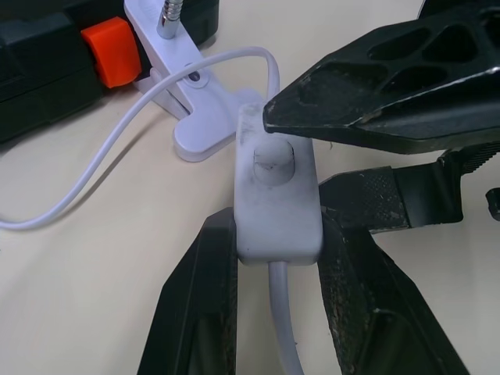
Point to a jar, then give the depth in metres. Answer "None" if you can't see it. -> None
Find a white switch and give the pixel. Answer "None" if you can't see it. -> column 277, row 207
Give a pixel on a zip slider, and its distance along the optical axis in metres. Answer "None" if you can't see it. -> None
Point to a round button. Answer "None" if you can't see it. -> column 274, row 162
